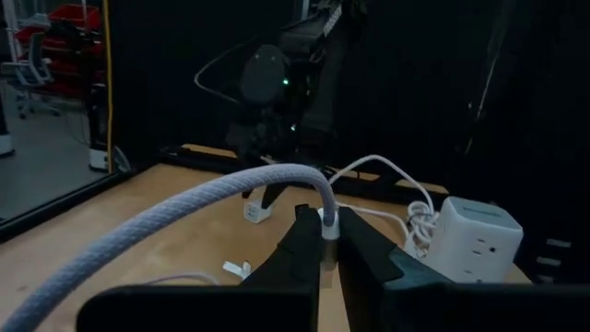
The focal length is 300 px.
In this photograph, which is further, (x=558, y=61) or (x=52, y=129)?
(x=52, y=129)

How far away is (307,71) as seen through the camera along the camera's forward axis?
1.426 ft

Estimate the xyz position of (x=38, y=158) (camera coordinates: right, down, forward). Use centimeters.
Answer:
(-249.5, -9.9, 284.6)

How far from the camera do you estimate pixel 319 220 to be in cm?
9.2

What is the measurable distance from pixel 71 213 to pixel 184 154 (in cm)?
31.6

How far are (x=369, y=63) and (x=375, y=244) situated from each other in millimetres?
1031

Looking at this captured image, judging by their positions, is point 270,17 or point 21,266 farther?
point 270,17

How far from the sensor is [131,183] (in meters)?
0.589

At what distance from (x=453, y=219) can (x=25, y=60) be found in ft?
17.530

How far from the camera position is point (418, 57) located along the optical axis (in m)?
0.975

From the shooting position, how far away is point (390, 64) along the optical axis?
3.264ft

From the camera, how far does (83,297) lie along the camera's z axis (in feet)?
1.033

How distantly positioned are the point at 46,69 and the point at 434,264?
5246 millimetres

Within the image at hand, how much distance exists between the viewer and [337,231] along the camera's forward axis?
89 mm

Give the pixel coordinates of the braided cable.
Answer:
[213, 197]

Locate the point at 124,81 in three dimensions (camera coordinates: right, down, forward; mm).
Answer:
(-765, -385, 1315)

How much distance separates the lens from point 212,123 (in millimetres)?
1222

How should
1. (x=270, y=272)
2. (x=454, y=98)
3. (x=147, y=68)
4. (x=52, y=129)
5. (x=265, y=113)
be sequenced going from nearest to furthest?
(x=270, y=272) < (x=265, y=113) < (x=454, y=98) < (x=147, y=68) < (x=52, y=129)
